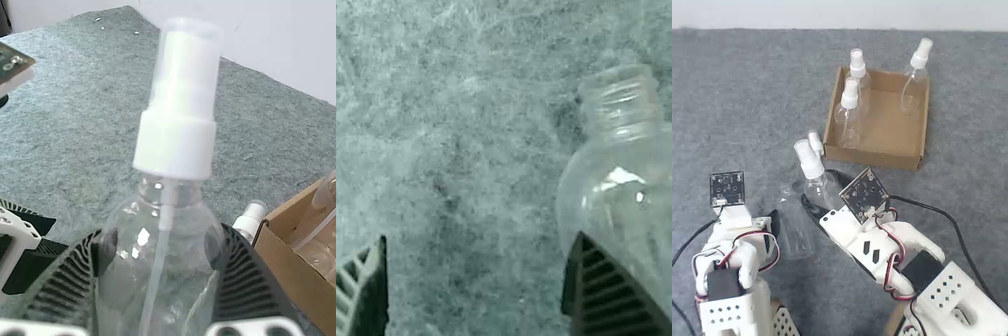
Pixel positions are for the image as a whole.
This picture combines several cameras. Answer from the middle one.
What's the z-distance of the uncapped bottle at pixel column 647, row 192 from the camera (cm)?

Approximately 15.6 cm.

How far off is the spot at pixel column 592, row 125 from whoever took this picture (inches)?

Roughly 6.7 in from the viewpoint.

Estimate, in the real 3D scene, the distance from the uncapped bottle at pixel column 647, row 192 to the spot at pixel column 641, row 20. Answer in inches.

My estimate is 2.2 in.

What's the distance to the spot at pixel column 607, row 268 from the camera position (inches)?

Estimated at 4.8 in.

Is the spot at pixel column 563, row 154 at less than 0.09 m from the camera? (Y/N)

N

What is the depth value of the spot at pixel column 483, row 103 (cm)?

It's about 17.4 cm away.

